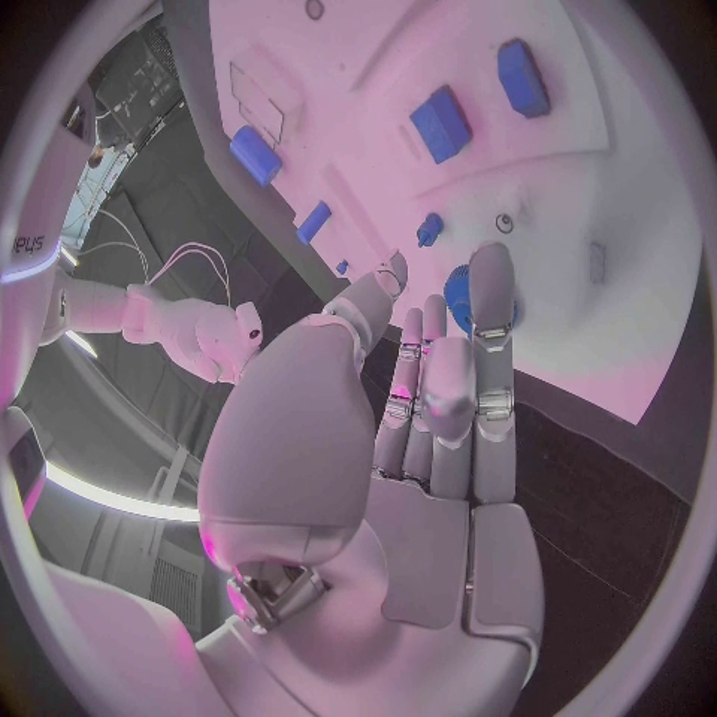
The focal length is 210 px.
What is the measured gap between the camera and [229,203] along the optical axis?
36.33 inches

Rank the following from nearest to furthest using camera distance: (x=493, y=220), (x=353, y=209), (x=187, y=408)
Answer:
(x=493, y=220) < (x=353, y=209) < (x=187, y=408)

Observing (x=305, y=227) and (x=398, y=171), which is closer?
(x=398, y=171)

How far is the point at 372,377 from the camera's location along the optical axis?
1091mm

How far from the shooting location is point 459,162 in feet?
0.24

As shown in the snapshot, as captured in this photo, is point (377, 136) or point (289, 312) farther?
point (289, 312)

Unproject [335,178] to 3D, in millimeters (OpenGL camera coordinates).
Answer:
(-23, 127, -150)

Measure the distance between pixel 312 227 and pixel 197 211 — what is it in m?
1.29

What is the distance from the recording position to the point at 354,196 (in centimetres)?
15.5

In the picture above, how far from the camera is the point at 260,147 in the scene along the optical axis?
0.540 feet

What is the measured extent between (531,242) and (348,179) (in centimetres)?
13.9

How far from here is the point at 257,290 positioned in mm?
1068

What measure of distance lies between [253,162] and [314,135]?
10.1cm

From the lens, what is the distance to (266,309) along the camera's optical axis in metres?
1.11

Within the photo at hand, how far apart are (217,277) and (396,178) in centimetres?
124.8

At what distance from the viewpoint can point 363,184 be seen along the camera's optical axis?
13.8 centimetres

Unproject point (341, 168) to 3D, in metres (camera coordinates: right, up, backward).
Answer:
(-0.017, 0.126, -0.139)

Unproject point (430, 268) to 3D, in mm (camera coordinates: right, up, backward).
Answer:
(57, 61, -157)

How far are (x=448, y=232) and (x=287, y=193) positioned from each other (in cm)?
23.6

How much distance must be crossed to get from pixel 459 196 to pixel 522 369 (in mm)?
135

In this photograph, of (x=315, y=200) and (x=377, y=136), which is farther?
(x=315, y=200)

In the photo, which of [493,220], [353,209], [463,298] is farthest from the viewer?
[353,209]

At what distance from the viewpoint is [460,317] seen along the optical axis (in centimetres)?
12.8
